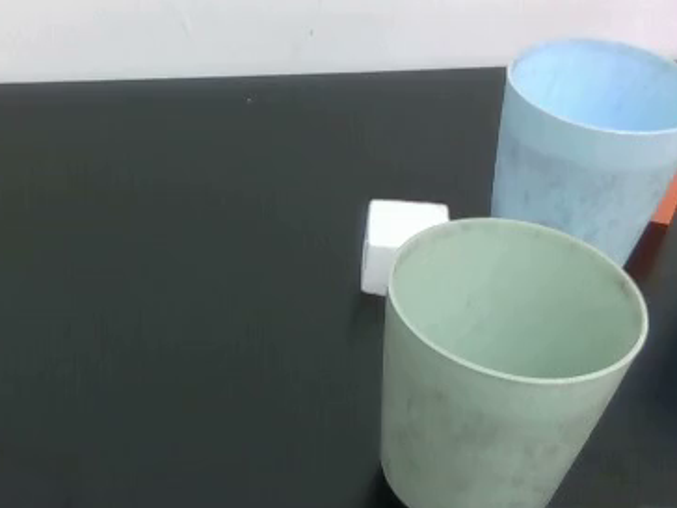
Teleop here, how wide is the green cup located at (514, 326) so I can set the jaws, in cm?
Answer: 7.3 cm
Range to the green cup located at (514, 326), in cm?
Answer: 38.9 cm
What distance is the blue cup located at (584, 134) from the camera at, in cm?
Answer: 43.9 cm
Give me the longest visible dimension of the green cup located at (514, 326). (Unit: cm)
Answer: 10.4 cm
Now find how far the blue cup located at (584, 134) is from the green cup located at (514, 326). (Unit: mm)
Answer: 98 mm
